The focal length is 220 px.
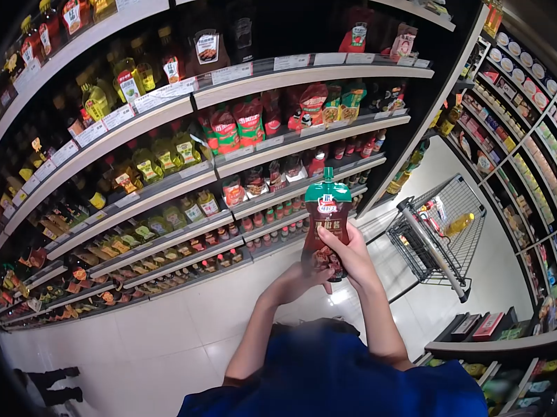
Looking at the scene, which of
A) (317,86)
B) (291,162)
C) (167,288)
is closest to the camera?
(317,86)

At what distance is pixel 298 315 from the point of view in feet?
4.42

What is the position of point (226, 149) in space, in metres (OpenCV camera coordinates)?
(-0.161, -0.180, 0.625)

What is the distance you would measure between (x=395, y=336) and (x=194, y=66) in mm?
730

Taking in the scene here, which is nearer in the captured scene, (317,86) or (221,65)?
(221,65)

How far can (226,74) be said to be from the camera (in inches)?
15.74

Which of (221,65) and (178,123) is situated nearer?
(221,65)

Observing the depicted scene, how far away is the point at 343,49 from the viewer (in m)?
0.47

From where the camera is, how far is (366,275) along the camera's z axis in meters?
0.33

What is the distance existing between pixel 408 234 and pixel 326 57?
99.5 cm

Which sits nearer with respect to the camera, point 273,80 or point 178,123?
point 273,80

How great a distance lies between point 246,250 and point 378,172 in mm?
1051

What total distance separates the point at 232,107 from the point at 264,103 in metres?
0.10

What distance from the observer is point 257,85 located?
0.42m

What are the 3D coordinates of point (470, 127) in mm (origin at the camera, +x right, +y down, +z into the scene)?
(2786, -1196, 2013)

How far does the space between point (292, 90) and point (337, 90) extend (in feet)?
0.52

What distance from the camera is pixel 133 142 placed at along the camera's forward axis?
0.46 m

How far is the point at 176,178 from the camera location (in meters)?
0.62

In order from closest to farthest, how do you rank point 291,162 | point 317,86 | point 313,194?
1. point 313,194
2. point 317,86
3. point 291,162

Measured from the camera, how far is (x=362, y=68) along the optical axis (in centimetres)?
47.7

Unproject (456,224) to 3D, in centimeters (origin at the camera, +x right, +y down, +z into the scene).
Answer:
(120.9, 11.7, 109.1)

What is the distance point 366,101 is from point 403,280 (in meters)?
1.50

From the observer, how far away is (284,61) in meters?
0.42
